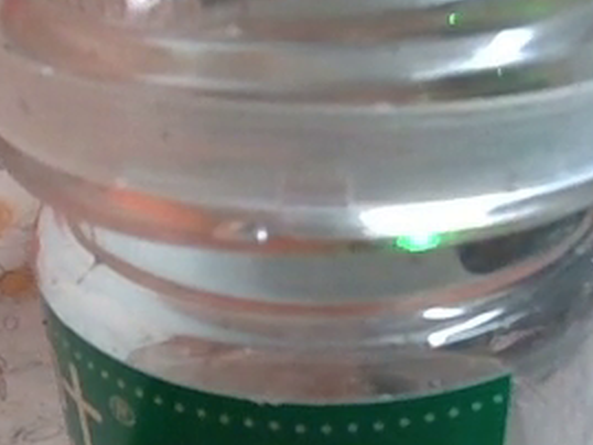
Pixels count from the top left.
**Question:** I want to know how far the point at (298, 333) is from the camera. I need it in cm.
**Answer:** 6.2 cm.

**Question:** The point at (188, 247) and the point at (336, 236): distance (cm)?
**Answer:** 1.1 cm.

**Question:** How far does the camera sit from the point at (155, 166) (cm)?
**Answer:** 6.3 cm.

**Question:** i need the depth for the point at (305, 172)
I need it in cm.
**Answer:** 6.1 cm.

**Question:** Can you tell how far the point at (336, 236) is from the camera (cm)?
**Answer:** 6.1 cm.

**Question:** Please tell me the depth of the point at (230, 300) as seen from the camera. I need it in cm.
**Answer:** 6.3 cm.

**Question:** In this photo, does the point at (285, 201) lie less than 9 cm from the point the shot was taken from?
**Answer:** Yes.

